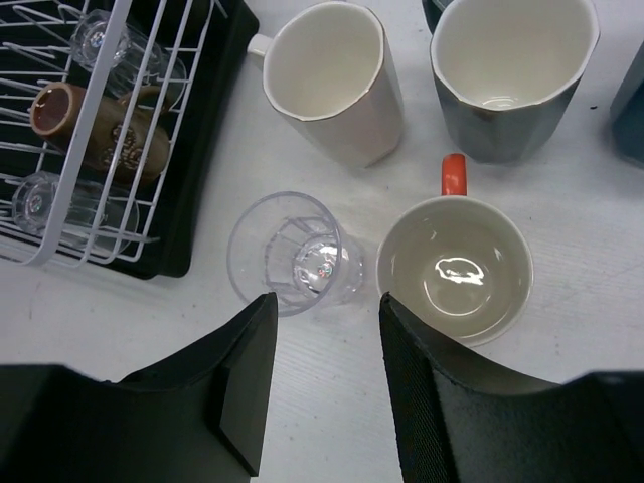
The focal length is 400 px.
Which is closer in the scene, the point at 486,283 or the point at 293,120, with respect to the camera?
the point at 293,120

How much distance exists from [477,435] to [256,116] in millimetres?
381

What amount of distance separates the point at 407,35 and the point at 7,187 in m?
0.447

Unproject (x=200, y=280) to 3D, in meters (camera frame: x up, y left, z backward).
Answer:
(-0.031, 0.124, -0.378)

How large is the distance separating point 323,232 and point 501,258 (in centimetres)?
14.7

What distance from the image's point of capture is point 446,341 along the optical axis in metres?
0.098

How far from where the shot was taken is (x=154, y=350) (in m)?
0.383

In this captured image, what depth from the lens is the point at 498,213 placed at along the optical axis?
0.202 meters

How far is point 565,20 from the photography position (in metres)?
0.208

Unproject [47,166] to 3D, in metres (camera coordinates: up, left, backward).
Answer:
(0.085, 0.296, -0.411)

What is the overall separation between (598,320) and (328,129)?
0.221 m

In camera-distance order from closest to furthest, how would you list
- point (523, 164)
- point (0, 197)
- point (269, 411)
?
point (523, 164)
point (269, 411)
point (0, 197)

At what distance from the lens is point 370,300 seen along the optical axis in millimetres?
319

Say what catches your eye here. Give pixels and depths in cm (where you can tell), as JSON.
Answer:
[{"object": "orange mug", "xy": [458, 266], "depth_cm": 29.9}, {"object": "clear tumbler", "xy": [297, 257]}, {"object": "black tray", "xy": [192, 201], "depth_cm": 36.8}]

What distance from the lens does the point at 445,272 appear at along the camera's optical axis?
30.2 centimetres

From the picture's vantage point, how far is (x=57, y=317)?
0.435 meters

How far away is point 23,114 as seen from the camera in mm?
432

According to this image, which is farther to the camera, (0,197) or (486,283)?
(0,197)
